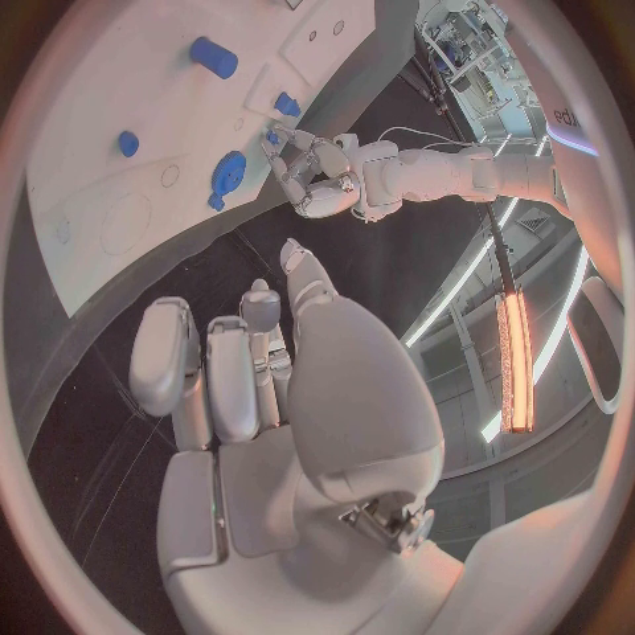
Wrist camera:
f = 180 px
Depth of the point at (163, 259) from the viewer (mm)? Estimated at 225 mm.
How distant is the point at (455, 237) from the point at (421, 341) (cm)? My estimate is 224.9 cm.
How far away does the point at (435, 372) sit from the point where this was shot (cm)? Approximately 239.9 cm.
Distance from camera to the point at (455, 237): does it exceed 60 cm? Yes
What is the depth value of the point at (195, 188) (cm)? The camera is 18.8 cm from the point at (195, 188).
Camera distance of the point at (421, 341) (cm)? Depth: 275.7 cm.
